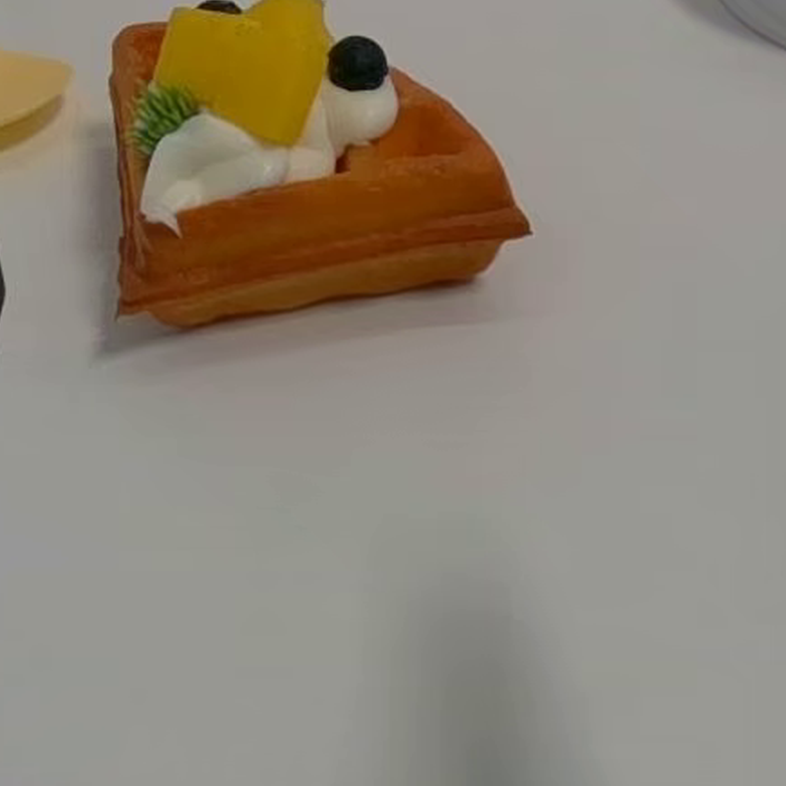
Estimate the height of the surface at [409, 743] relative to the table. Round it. Its height is 0.00 metres.
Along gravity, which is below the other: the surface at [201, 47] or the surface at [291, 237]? The surface at [291, 237] is lower.
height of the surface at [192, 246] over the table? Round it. It's 0.03 metres up.
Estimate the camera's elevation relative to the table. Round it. The camera is at 0.17 metres.
